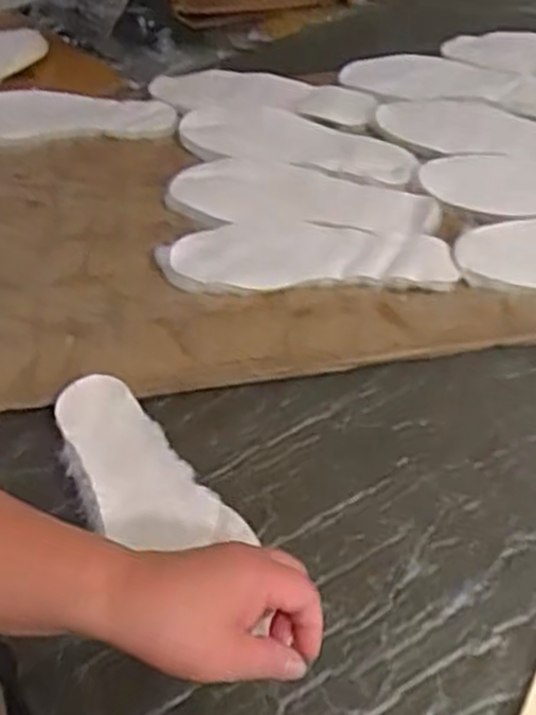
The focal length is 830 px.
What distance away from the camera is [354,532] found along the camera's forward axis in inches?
24.28

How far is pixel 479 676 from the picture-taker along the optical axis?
1.783 ft

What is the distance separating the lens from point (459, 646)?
55.6 centimetres

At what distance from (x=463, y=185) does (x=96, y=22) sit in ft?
1.877

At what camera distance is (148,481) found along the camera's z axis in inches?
24.51

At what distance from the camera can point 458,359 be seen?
2.347 ft

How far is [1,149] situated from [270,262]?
0.362 meters

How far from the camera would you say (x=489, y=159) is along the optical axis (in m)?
0.854

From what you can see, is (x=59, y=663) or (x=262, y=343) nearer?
(x=59, y=663)

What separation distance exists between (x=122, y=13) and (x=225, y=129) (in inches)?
11.04

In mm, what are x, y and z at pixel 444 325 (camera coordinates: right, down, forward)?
(156, -29, 733)

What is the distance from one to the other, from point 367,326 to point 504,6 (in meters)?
0.622

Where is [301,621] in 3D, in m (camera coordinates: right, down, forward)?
(0.019, 0.150, 0.486)

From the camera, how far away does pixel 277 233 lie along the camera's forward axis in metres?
0.794

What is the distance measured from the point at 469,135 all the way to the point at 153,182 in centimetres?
34.5

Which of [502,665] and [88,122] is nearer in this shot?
[502,665]

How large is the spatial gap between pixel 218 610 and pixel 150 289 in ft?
1.289

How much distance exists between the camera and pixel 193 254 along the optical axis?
784mm

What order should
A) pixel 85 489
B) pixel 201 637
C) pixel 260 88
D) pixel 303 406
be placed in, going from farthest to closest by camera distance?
pixel 260 88
pixel 303 406
pixel 85 489
pixel 201 637

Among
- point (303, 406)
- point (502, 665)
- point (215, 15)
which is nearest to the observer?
point (502, 665)

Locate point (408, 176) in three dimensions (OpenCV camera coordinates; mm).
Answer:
(145, -188, 842)

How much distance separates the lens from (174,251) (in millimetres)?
781

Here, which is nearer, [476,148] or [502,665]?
[502,665]
